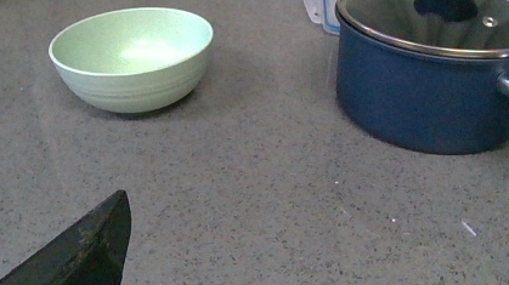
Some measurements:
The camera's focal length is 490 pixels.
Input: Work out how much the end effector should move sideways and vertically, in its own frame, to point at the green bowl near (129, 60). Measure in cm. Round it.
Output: left 15 cm, down 13 cm
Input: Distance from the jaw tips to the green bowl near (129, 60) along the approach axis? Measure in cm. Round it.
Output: 34 cm
